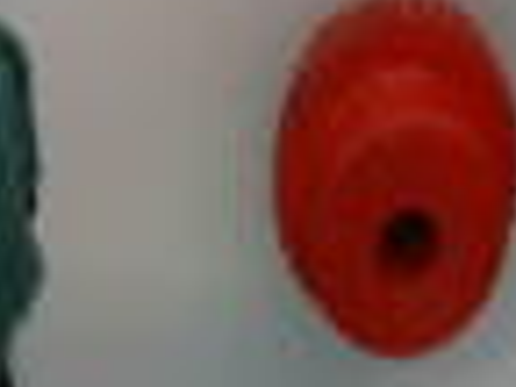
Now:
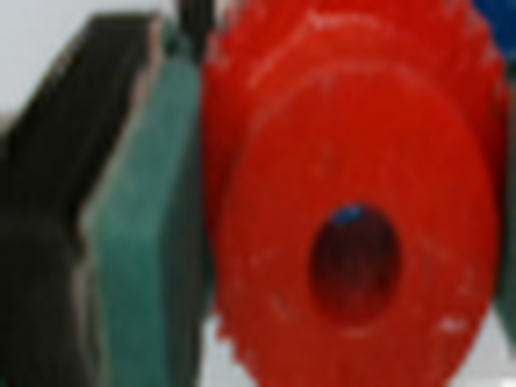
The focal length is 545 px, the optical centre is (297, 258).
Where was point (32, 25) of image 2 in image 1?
out of view
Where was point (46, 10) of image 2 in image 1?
out of view
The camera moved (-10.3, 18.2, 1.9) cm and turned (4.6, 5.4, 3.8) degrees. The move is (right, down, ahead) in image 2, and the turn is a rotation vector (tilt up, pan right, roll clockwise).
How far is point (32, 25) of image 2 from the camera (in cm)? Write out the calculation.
Same point in image 1: out of view, so can't triangulate
Depth by eye ≈ 35.4 cm
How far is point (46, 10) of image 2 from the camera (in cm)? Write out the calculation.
Same point in image 1: out of view, so can't triangulate
Depth by eye ≈ 34.9 cm
